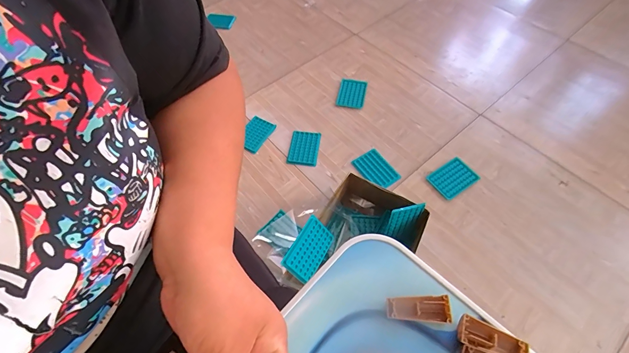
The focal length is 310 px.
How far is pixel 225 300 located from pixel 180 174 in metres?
0.101

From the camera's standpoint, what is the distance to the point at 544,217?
837mm

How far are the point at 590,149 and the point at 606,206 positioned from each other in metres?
0.194

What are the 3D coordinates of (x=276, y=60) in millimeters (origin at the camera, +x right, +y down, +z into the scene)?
(-157, -480, 1265)

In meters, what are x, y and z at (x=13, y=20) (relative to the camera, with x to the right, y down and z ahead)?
(-0.130, -0.067, 0.132)

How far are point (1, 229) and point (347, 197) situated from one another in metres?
0.724

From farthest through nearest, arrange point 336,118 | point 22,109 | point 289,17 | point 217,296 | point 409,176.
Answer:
point 289,17 > point 336,118 > point 409,176 > point 217,296 > point 22,109

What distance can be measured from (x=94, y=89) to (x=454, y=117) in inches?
42.65

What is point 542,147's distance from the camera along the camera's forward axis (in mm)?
991

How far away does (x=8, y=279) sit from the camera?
0.149 meters

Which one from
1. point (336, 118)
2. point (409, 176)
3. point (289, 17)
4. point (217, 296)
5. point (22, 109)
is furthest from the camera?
point (289, 17)

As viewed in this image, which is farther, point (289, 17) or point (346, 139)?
point (289, 17)

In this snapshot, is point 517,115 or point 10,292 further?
point 517,115

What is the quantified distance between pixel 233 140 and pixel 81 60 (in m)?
0.136

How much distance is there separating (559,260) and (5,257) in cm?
103.9

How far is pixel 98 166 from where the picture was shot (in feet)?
0.525

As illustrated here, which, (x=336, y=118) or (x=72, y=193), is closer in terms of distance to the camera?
(x=72, y=193)

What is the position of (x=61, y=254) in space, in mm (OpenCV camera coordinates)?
(-131, 40, 159)

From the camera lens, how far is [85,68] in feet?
0.490

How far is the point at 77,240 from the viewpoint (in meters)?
0.162

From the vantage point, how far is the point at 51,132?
5.81 inches

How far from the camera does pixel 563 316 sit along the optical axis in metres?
0.786

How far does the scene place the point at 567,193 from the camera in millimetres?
903
